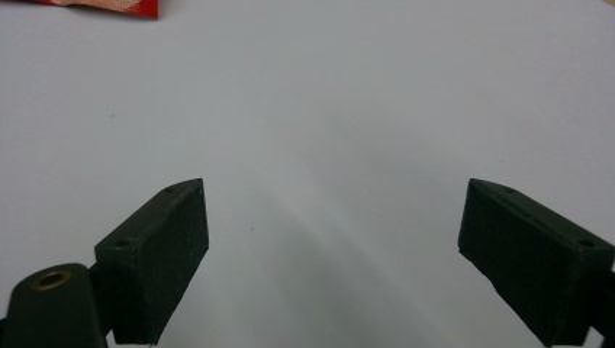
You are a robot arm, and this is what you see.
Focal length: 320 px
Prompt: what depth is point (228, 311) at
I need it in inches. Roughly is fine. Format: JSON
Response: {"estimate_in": 5}

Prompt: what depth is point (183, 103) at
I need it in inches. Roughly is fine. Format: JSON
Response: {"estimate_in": 7}

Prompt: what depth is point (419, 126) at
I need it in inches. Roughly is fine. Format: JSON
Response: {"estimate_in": 7}

